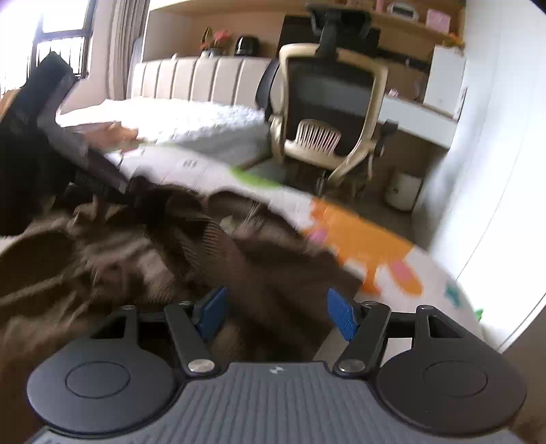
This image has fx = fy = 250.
which farther the surface at (441, 191) or the surface at (187, 348) ... The surface at (441, 191)
range to the surface at (364, 277) ... 27.7 cm
lens-to-surface at (418, 102) distance ... 119.4 cm
lens-to-surface at (217, 76) distance ... 133.2 cm
distance from the surface at (364, 277) to the surface at (441, 191) ... 114.5 cm
